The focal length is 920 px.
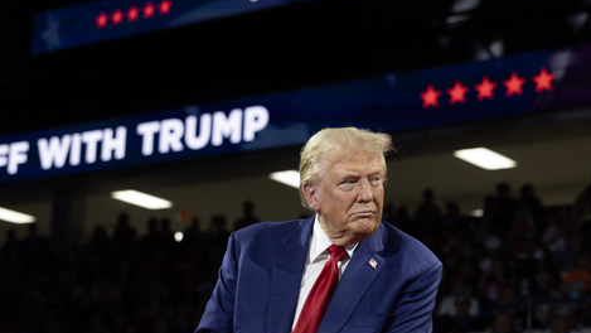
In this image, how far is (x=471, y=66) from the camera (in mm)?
7791

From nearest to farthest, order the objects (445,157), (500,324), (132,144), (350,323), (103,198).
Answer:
1. (350,323)
2. (500,324)
3. (132,144)
4. (445,157)
5. (103,198)

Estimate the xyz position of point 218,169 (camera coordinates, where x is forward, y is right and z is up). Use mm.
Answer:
(8886, -745, -31)

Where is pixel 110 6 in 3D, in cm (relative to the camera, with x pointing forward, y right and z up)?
(951, -194, 167)

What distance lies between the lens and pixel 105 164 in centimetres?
909

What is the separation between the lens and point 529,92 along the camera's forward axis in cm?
751

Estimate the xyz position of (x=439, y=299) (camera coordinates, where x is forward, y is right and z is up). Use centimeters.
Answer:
(806, 124, -115)

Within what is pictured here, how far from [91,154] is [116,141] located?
342 mm

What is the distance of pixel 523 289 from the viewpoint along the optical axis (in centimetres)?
715

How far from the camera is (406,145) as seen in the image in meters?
8.65

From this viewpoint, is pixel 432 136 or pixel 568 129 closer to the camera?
pixel 432 136

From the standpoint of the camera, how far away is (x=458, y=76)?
25.6 feet

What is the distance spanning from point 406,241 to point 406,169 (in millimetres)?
9040

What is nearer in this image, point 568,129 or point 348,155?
point 348,155

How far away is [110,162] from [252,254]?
719cm

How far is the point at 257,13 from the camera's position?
28.8ft

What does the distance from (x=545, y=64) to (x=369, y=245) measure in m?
5.86

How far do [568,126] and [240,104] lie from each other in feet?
10.5

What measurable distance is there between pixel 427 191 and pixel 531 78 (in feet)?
8.44

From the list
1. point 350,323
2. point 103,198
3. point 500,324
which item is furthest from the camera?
point 103,198

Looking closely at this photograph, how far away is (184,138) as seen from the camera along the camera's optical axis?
8748 mm

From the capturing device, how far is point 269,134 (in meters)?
8.29

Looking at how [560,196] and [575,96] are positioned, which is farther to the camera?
[560,196]
